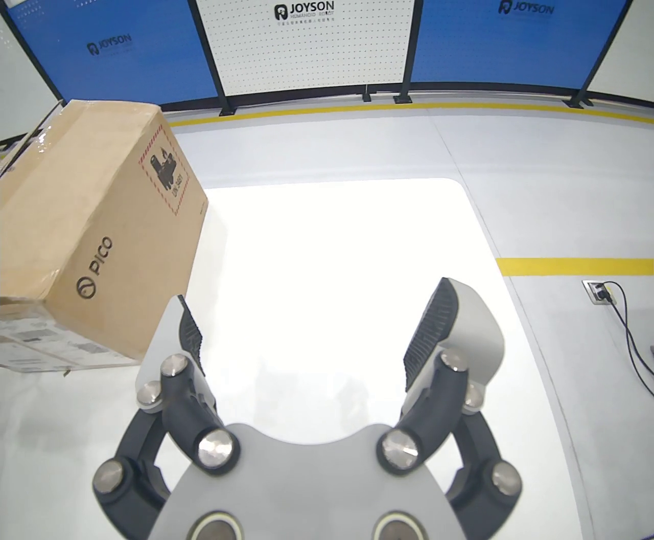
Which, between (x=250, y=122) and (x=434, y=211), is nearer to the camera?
(x=434, y=211)

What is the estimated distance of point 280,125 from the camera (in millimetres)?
1924

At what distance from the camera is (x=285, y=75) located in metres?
1.926

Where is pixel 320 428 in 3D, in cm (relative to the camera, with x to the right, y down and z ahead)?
(0.4, 15.8, 24.8)

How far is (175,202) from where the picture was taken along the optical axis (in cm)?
33.3

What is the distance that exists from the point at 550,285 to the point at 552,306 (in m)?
0.109

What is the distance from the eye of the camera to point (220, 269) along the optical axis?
0.362 metres

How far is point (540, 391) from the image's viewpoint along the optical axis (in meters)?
0.244

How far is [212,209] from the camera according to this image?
16.88 inches

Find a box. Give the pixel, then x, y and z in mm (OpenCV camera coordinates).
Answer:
(97,229), at (-193, -37, 213)

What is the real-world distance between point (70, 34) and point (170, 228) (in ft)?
9.064

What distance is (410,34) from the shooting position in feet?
5.362

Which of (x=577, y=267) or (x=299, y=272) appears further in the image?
(x=577, y=267)

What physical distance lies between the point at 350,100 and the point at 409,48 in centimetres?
57.0

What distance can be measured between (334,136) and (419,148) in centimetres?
60.0

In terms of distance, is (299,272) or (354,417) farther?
(299,272)

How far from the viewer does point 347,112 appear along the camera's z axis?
6.397ft

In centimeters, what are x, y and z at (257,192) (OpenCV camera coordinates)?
(-10.7, -14.2, 44.3)
